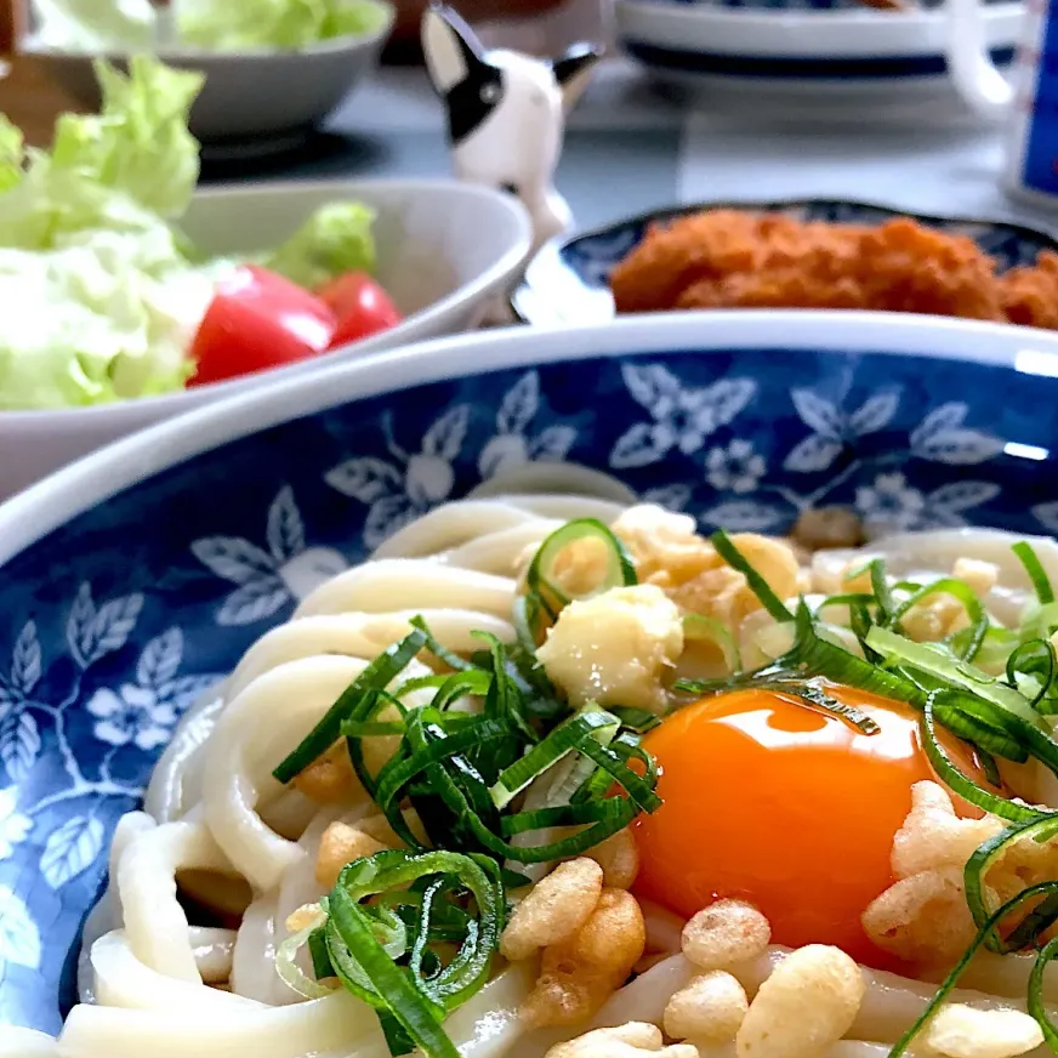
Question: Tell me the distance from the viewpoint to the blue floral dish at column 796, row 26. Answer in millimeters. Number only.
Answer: 740

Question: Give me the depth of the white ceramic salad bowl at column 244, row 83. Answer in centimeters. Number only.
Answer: 69.9

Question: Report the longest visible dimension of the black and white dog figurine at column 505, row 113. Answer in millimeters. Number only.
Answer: 73

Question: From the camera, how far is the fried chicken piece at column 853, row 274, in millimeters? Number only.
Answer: 503

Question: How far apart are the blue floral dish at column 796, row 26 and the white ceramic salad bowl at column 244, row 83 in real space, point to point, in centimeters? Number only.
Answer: 19.3

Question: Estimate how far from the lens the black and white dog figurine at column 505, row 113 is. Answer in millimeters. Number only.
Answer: 594

